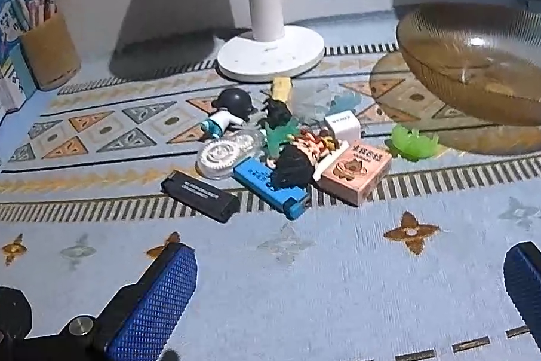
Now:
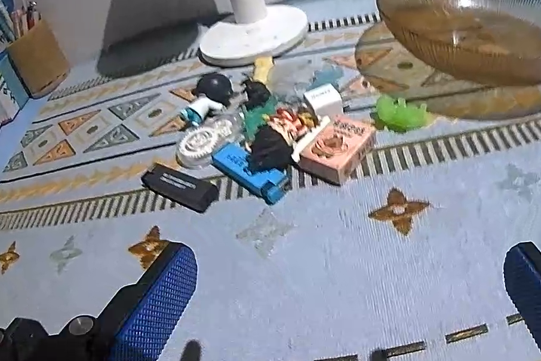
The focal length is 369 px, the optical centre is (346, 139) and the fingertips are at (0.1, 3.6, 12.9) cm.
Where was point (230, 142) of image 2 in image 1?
[251, 157]
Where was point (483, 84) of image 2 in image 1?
[490, 121]
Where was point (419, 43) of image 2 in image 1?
[433, 76]
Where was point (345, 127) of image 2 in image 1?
[364, 152]
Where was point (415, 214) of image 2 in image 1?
[426, 236]
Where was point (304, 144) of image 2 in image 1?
[326, 166]
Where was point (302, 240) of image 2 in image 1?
[321, 255]
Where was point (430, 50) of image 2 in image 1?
[443, 84]
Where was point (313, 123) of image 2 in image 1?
[334, 146]
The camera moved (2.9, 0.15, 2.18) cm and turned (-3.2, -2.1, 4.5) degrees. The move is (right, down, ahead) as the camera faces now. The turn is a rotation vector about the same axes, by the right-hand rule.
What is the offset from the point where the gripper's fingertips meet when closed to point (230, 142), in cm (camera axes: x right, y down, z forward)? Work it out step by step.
Match in image 1: (251, 157)
Lens distortion: small
With the camera's turn undone = (251, 157) rotated by (3.2, 2.1, -4.5) degrees = (266, 143)
Parallax in x = 266 - 230 = 36 px
Pixels from centre = 266 - 346 = -80 px
Depth = (focal length * move right - pixels from centre * move ahead) / parallax = (369 * 2.9 - (-80) * 2.18) / 36 = (1070.1 - (-174.4)) / 36 = 1244.5 / 36 = 34.6 cm
Right of the camera: about -11.4 cm
Down from the camera: about 0.3 cm
Offset = (right, down, depth) - fingertips = (-11.4, 0.3, 34.6) - (0.1, 3.6, 12.9) = (-11.5, -3.3, 21.7) cm
Between the fingers? no
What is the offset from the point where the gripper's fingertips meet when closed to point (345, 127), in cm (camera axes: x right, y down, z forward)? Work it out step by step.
Match in image 1: (364, 152)
Lens distortion: small
With the camera's turn undone = (364, 152) rotated by (3.2, 2.1, -4.5) degrees = (378, 129)
Parallax in x = 378 - 345 = 33 px
Pixels from centre = 378 - 346 = 32 px
Depth = (focal length * move right - pixels from centre * move ahead) / parallax = (369 * 2.9 - 32 * 2.18) / 33 = (1070.1 - 69.76) / 33 = 1000.34 / 33 = 30.3 cm
Right of the camera = (x - centre x) * depth / focal length = (345 - 346) * 30.3 / 369 = -0.1 cm
Down from the camera = (y - centre y) * depth / focal length = (127 - 139) * 30.3 / 369 = -1.0 cm
Offset = (right, down, depth) - fingertips = (-0.1, -1.0, 30.3) - (0.1, 3.6, 12.9) = (-0.2, -4.6, 17.4) cm
Between the fingers? no
